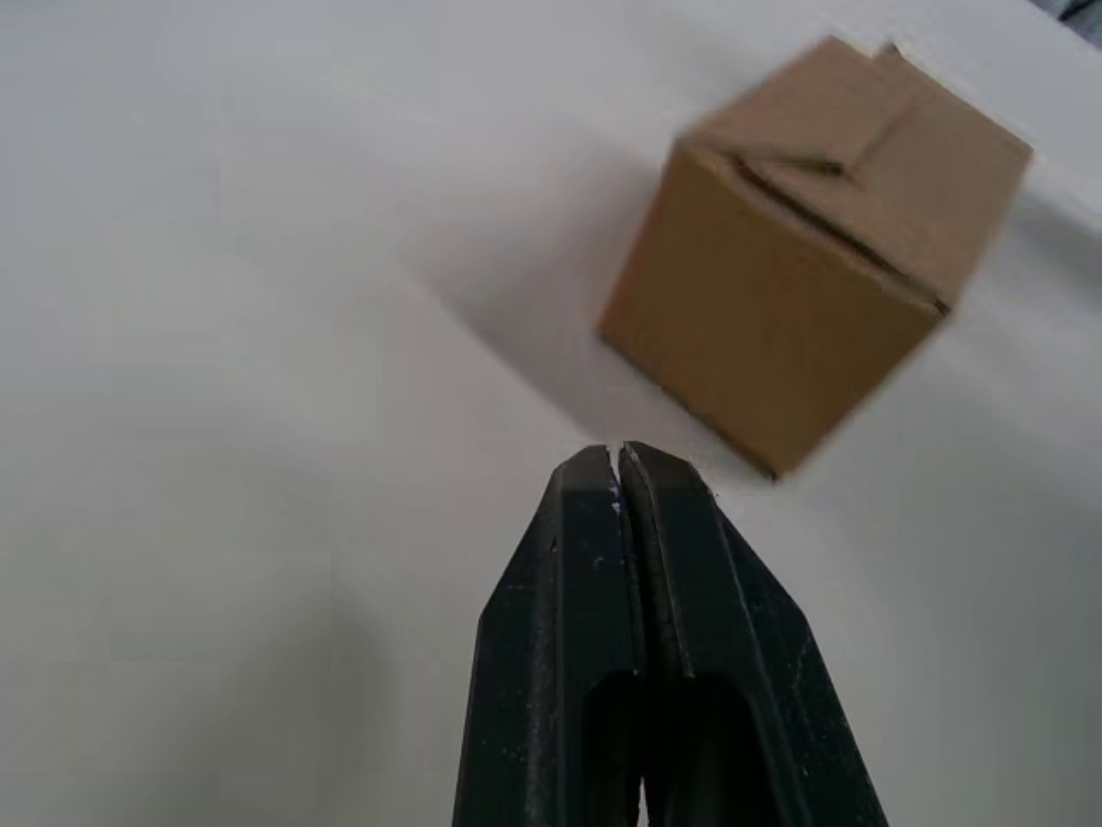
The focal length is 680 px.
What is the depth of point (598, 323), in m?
0.19
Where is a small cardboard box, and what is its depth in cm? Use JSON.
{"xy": [823, 216], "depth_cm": 13.6}
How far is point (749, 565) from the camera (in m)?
0.07
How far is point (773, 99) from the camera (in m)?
0.16
